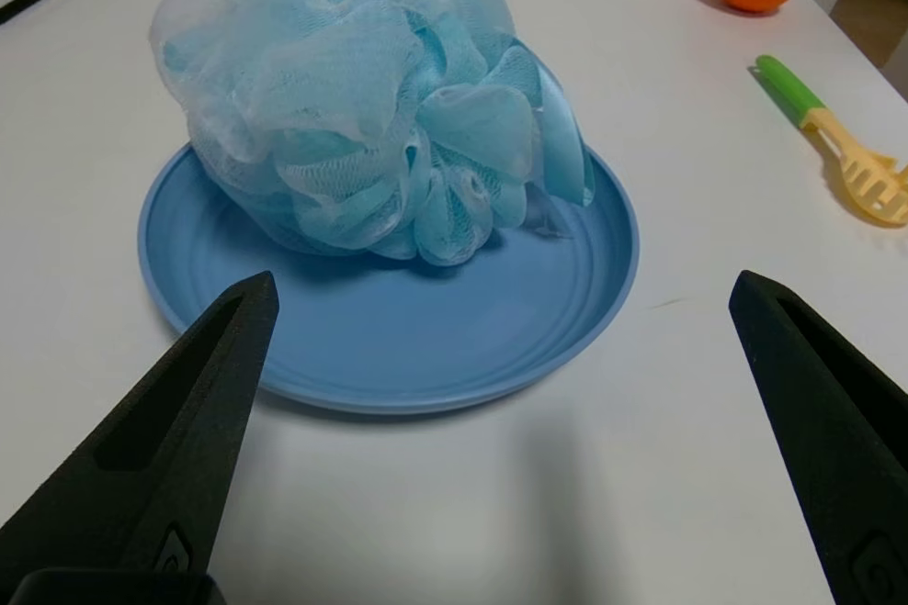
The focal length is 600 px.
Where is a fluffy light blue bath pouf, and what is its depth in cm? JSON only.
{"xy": [367, 111], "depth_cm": 17.1}
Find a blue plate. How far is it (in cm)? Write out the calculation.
Location: (446, 348)
Opposite edges: (144, 280), (632, 284)
Apparent size = √((632 − 144)² + (284 − 280)²) = 488 px
Real size ≈ 17.4 cm
Distance = focal length × real size ÷ apparent size = 600 × 17.4 ÷ 488 = 21.4 cm
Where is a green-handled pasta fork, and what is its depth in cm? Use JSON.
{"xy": [845, 137], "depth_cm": 33.4}
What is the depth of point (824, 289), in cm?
27.1
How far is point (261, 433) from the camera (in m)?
0.202
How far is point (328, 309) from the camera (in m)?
0.235
